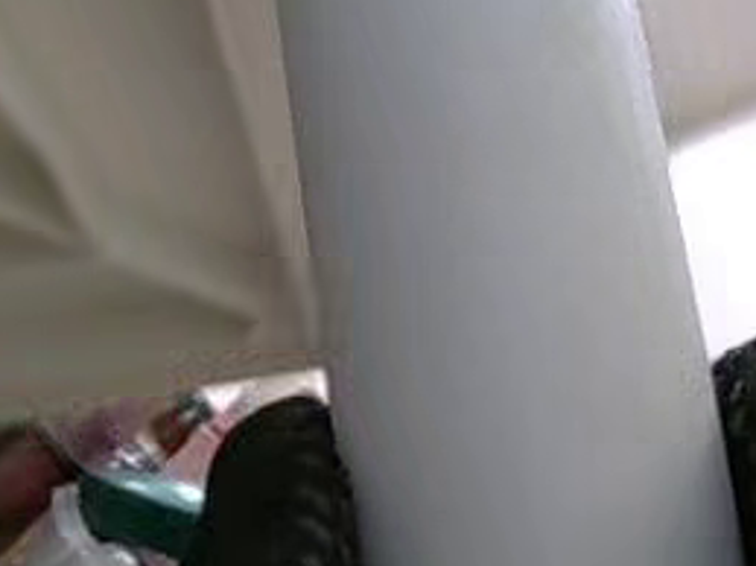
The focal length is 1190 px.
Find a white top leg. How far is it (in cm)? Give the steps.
Location: (488, 456)
Endpoints: (338, 421), (709, 372)
Apparent size = √((709 − 338)² + (421 − 372)²) = 374 px
True size ≈ 2.7 cm
Distance from the camera = focal length × true size ÷ apparent size = 1190 × 2.7 ÷ 374 = 8.6 cm
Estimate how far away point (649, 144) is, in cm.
9.0
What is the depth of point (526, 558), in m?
0.077
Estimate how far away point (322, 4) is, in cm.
9.0
